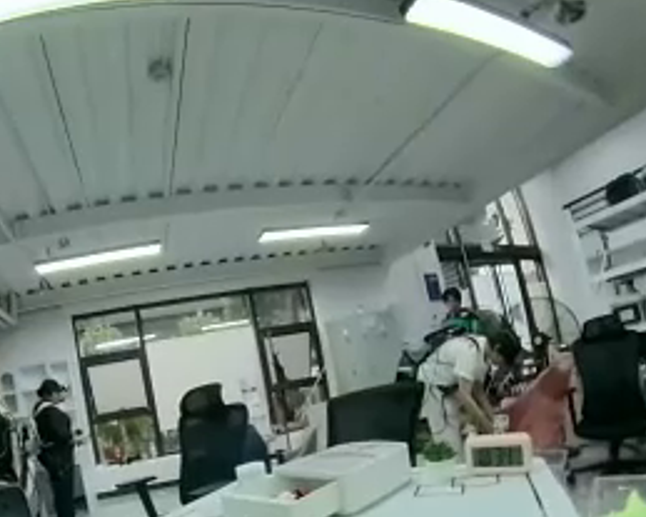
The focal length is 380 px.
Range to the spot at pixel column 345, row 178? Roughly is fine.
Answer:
401 cm
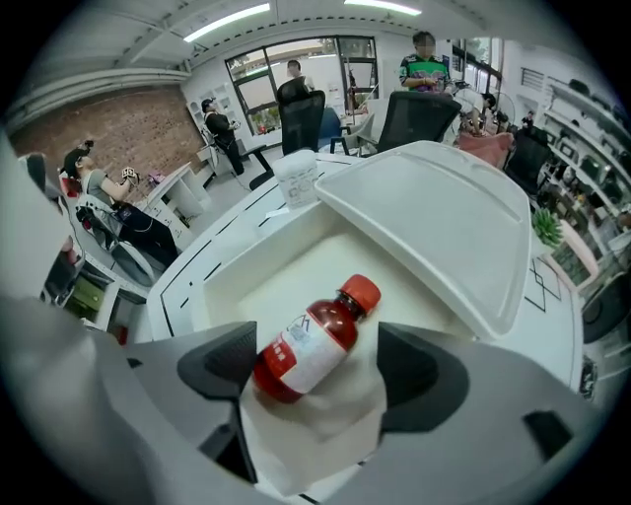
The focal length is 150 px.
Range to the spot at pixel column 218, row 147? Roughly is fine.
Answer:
200 cm
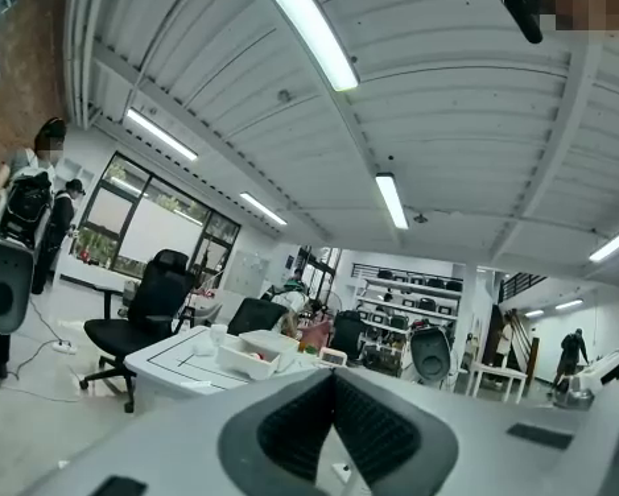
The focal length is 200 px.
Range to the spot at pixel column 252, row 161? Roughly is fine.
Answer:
314 cm
